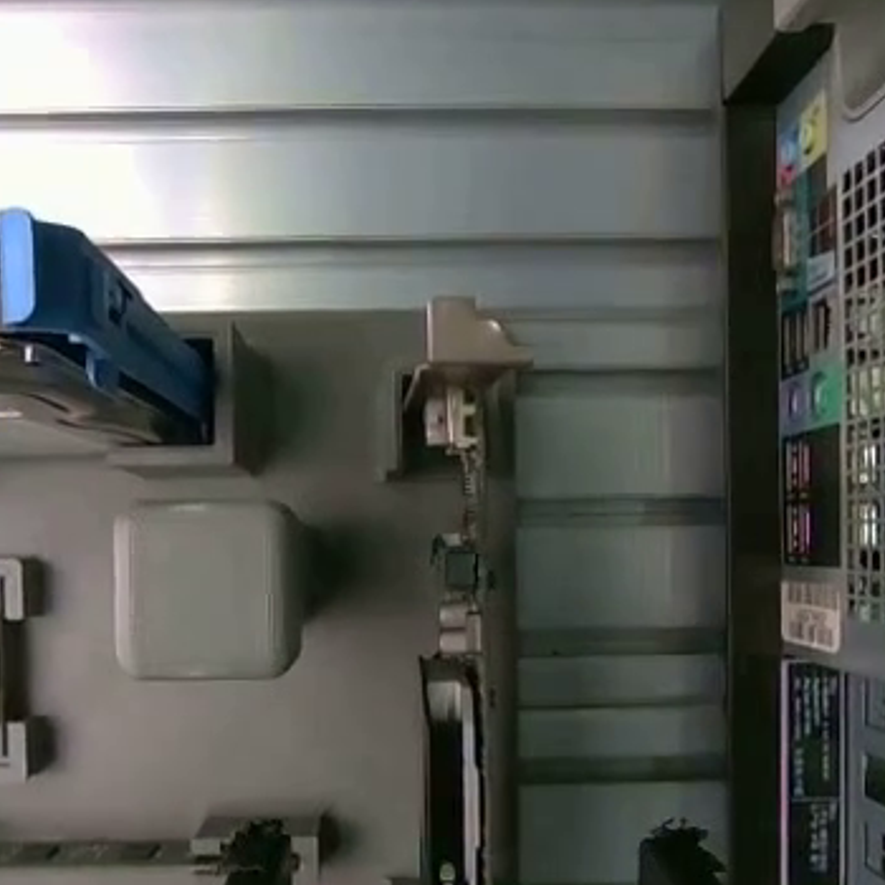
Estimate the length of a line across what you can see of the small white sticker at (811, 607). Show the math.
Physical size: about 1.7 cm
Edge pixels: (809, 646), (813, 583)
Size in pixels = sqrt((813 - 809)^2 + (646 - 583)^2) = 63 px
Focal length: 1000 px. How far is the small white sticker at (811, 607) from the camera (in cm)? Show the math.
Depth = focal length * physical size / size in pixels = 1000 * 1.7 / 63 = 27.0 cm
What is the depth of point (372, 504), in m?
0.298
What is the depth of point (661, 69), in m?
0.298
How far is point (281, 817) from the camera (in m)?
0.300
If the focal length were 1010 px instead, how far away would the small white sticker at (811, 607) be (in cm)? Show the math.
Depth = focal length * physical size / size in pixels = 1010 * 1.7 / 63 = 27.3 cm
